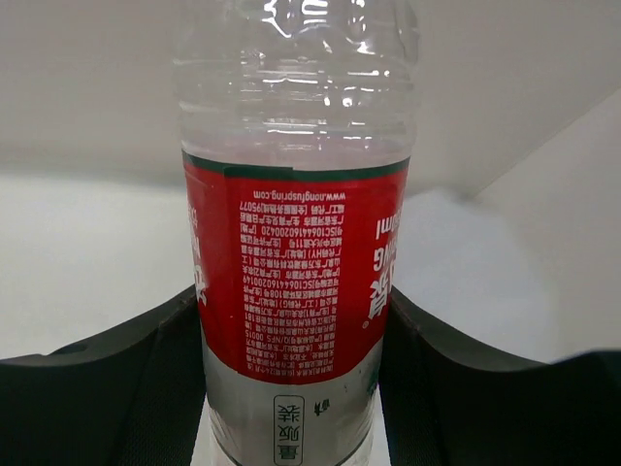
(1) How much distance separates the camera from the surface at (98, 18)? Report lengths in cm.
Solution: Approximately 36.3 cm
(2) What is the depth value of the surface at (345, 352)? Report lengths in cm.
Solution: Approximately 9.5 cm
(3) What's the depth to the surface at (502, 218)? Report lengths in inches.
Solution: Approximately 31.9 in
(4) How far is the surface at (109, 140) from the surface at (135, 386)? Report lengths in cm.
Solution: Approximately 53.0 cm
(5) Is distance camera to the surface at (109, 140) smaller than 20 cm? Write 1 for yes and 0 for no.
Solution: 0
